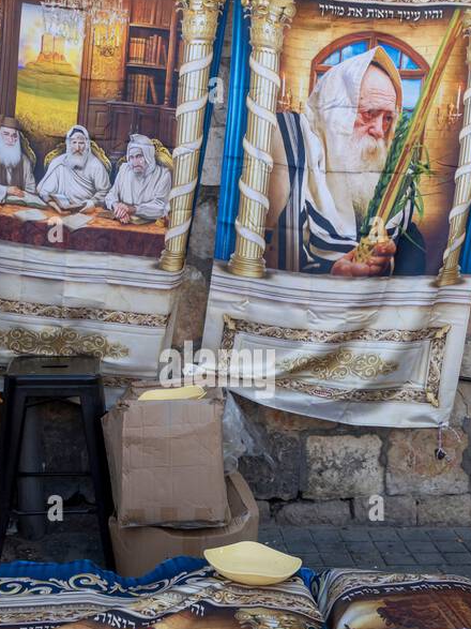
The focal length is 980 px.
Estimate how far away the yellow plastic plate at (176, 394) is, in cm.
369.5
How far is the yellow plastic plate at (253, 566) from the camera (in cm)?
242.6
